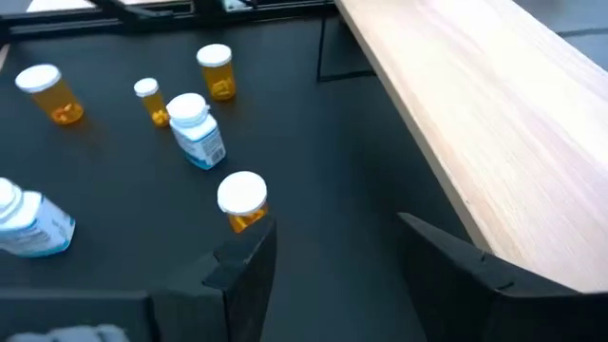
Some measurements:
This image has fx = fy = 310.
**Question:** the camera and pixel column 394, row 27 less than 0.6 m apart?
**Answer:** yes

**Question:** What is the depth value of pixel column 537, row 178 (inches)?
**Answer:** 8 in

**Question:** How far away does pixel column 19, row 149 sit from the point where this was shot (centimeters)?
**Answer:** 39 cm

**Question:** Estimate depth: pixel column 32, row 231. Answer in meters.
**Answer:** 0.28 m

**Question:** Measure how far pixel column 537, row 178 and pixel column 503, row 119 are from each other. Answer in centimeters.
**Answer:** 5 cm

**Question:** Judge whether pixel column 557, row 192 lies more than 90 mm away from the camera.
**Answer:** yes

